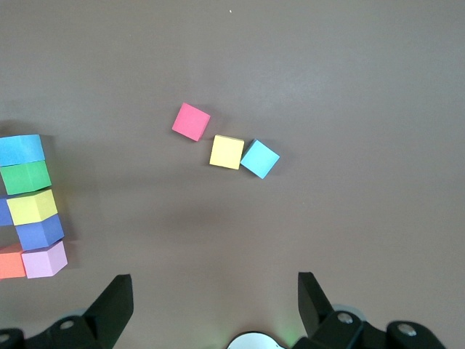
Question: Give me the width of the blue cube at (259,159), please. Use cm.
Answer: Around 6.3 centimetres, I'd say.

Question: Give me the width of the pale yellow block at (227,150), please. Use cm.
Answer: Around 6.0 centimetres, I'd say.

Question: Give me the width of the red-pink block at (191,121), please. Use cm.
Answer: Around 6.0 centimetres, I'd say.

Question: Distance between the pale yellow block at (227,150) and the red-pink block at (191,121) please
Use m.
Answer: Estimated: 0.094 metres.

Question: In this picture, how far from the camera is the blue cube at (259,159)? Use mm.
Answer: About 589 millimetres from the camera.

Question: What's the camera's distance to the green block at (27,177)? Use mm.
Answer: Its depth is about 596 millimetres.

